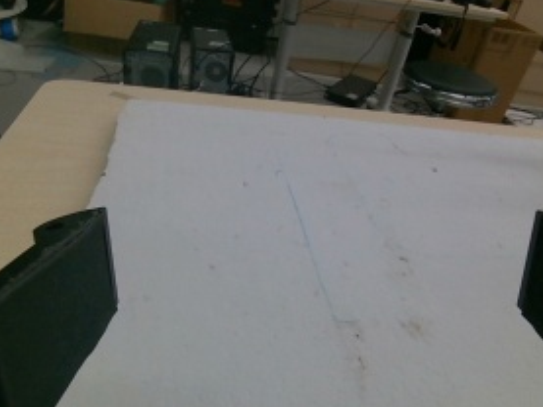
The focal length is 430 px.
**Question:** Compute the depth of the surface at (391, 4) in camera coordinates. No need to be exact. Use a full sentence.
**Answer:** The surface at (391, 4) sits 1.37 meters from the camera.

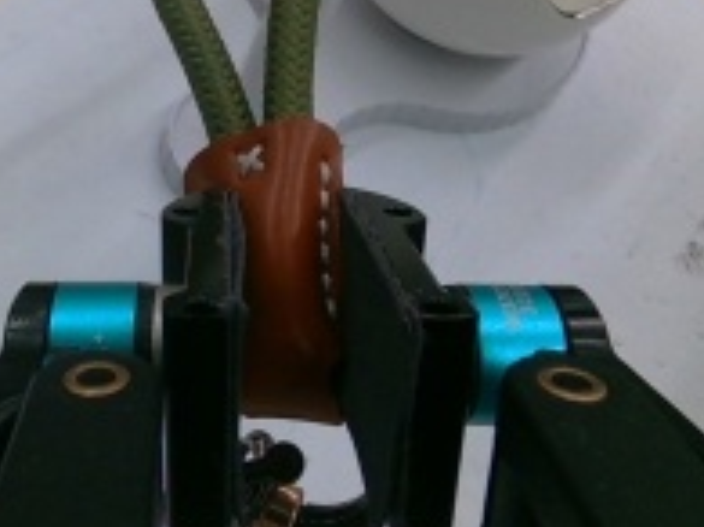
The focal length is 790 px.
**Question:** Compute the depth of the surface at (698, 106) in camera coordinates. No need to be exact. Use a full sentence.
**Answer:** The surface at (698, 106) sits 0.42 meters from the camera.

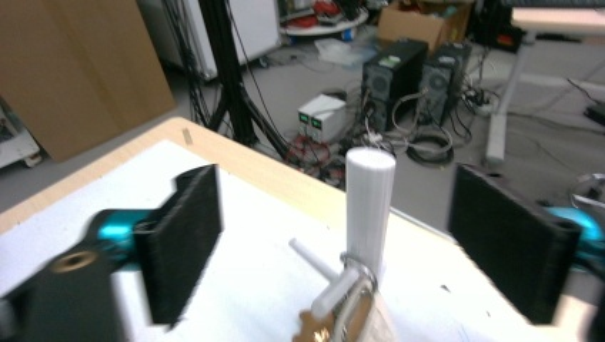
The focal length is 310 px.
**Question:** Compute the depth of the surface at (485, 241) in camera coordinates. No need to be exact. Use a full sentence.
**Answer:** The surface at (485, 241) sits 0.09 meters from the camera.

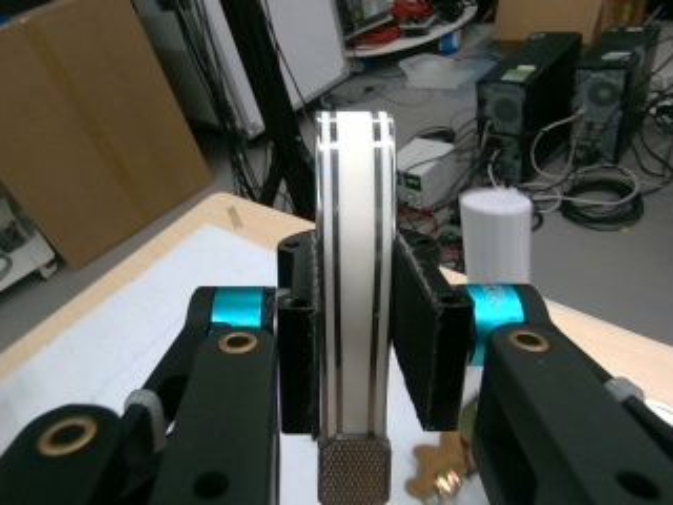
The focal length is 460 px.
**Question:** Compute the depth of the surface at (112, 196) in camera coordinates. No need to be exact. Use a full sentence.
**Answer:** The surface at (112, 196) sits 1.88 meters from the camera.

